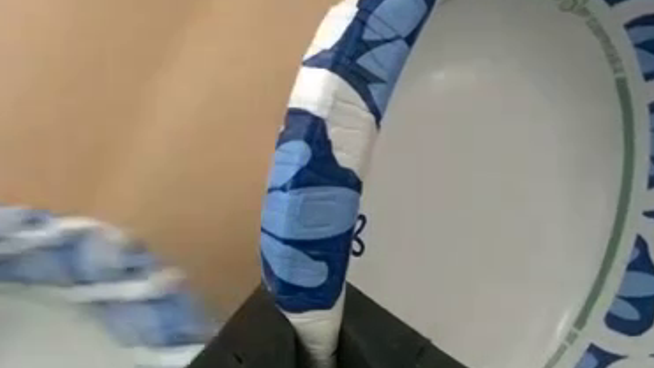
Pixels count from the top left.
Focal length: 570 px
**Question:** What's the range from the camera to pixel (203, 164)? I need it in cm. A rough figure will do.
**Answer:** around 26 cm

**Question:** Taking 10 cm as the threshold, is pixel (397, 363) beyond it from the camera?
**Answer:** nope

**Question:** Okay, pixel (76, 88) versus pixel (325, 194): which one's closer to the camera?
**Answer:** pixel (325, 194)

**Question:** Can you tell how far pixel (124, 206) is from the camera? I need it in cm. A rough figure will do.
**Answer:** around 25 cm

**Question:** Can you tell me which is farther away, pixel (214, 58) or pixel (342, 53)?
**Answer:** pixel (214, 58)

**Question:** Pixel (342, 53) and pixel (214, 58): distance? I need it in cm. A rough figure will do.
**Answer:** around 20 cm

